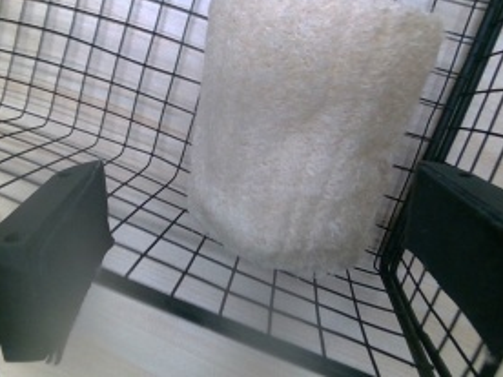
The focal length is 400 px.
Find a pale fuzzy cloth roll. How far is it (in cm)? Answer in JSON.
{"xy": [323, 53], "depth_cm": 9.4}
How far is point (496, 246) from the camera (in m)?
0.07
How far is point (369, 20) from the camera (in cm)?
9.0
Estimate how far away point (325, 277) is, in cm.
16.9
